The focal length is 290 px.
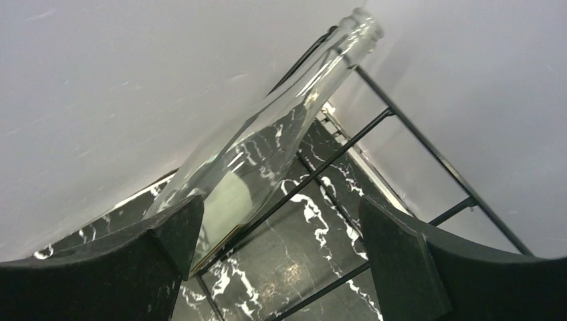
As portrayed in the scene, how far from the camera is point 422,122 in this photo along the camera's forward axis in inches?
13.47

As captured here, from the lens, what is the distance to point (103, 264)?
0.221ft

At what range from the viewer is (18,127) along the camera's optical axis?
0.721ft

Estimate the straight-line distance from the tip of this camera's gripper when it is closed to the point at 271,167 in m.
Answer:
0.121

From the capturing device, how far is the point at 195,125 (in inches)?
14.02

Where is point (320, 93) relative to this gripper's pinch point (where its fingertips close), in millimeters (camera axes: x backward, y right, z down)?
(-86, 37, -74)

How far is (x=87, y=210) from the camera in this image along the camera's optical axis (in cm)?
34.1

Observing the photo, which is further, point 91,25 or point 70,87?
point 70,87

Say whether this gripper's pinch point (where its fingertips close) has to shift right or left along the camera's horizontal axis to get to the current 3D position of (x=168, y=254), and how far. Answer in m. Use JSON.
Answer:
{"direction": "left", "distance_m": 0.034}

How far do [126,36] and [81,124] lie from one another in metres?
0.093

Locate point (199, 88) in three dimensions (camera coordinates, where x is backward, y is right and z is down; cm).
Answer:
(-31.1, -9.1, -8.0)

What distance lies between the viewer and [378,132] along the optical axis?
1.374 feet

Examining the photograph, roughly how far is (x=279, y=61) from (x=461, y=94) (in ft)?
0.657

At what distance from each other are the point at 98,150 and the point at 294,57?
0.243 m

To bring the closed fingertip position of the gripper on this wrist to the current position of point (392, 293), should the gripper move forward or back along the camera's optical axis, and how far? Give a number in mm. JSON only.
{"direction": "back", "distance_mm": 44}

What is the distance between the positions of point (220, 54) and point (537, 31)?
263 mm

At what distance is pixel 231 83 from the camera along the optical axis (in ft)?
1.097

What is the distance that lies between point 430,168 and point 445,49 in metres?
0.148

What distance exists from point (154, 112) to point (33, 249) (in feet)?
0.705

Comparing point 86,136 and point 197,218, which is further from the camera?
point 86,136

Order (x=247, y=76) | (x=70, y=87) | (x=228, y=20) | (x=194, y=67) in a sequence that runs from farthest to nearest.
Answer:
(x=247, y=76) → (x=194, y=67) → (x=228, y=20) → (x=70, y=87)

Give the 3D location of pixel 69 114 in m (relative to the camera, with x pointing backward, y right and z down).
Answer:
(-0.239, -0.179, -0.041)

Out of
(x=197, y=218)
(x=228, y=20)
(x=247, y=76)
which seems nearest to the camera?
(x=197, y=218)

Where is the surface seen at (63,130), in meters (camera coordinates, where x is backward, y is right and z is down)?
(-0.247, -0.190, -0.028)

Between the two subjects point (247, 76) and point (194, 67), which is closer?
point (194, 67)

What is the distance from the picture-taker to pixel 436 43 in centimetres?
28.2

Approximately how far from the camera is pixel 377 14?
1.073 feet
